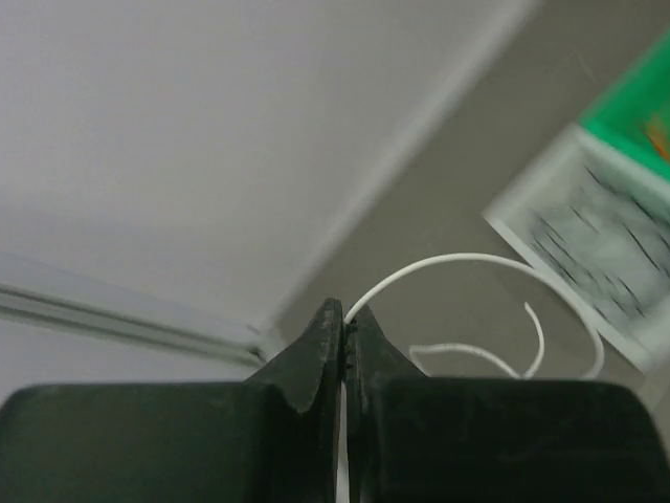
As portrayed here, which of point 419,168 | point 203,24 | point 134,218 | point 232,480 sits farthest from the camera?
point 419,168

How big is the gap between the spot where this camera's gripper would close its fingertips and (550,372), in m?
0.359

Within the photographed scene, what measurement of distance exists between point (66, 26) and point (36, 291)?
0.315m

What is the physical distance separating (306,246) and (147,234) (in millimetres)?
237

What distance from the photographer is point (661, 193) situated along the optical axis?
0.348 meters

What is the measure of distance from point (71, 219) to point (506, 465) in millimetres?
611

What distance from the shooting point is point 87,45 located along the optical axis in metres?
0.455

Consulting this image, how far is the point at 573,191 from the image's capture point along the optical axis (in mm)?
435

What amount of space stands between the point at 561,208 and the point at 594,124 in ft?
0.273

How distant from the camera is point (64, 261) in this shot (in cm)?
56.9

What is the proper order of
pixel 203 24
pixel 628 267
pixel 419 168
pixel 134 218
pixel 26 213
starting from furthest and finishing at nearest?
pixel 419 168 > pixel 134 218 > pixel 26 213 > pixel 203 24 > pixel 628 267

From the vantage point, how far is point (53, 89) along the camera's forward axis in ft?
1.523

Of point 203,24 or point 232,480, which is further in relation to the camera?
point 203,24

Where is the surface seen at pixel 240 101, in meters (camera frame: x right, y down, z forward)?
(-0.114, -0.181, 0.549)

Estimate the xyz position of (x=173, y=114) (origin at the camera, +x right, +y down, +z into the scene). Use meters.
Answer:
(-0.186, -0.157, 0.526)

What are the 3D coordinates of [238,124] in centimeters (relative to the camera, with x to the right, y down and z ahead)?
(-11.9, -15.7, 56.3)

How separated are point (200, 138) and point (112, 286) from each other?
0.239 meters

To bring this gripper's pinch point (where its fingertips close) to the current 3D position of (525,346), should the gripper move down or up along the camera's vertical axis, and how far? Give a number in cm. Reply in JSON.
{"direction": "down", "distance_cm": 7.9}

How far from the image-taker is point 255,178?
0.616m

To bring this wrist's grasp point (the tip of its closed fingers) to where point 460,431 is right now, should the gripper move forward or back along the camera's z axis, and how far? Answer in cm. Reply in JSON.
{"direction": "back", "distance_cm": 11.7}

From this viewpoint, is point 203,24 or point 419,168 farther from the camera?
point 419,168

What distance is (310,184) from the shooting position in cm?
65.8

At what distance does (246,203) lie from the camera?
632mm

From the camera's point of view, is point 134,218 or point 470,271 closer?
point 470,271

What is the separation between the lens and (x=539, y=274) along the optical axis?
39.7 centimetres

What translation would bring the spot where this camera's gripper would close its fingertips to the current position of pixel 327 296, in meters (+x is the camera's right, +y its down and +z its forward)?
(-0.014, 0.048, 0.533)

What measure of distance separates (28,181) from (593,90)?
63.5 centimetres
